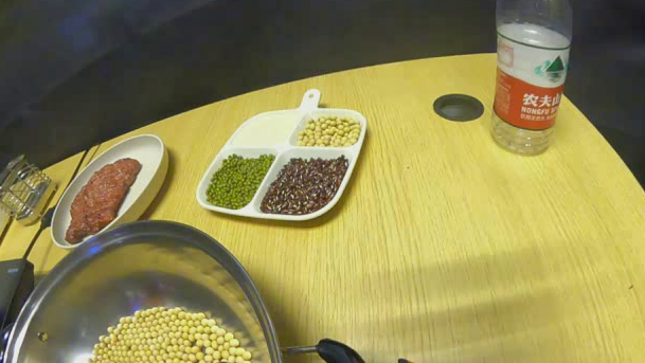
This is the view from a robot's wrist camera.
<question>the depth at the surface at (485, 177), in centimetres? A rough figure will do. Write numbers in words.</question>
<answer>Twenty-seven centimetres.</answer>
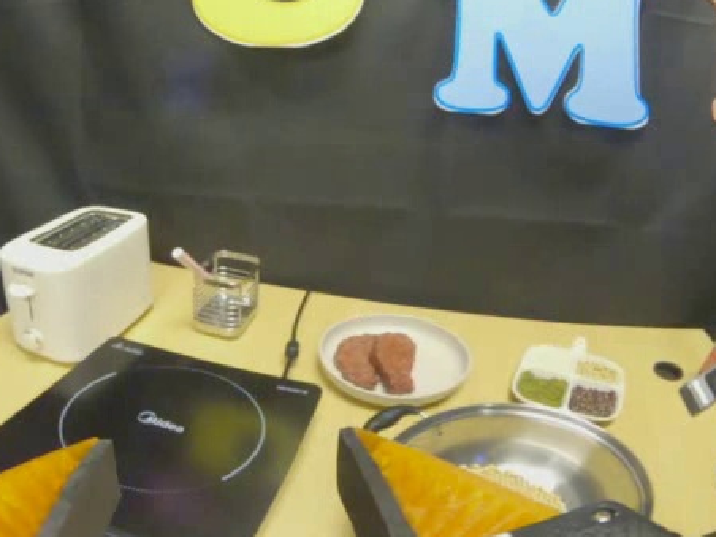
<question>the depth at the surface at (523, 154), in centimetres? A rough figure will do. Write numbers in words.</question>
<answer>Seventy-eight centimetres.</answer>
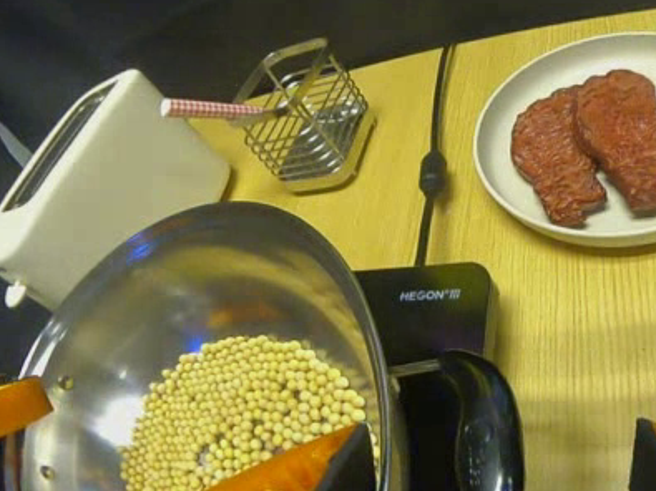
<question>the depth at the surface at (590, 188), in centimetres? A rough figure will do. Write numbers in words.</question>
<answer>Twenty-nine centimetres.</answer>
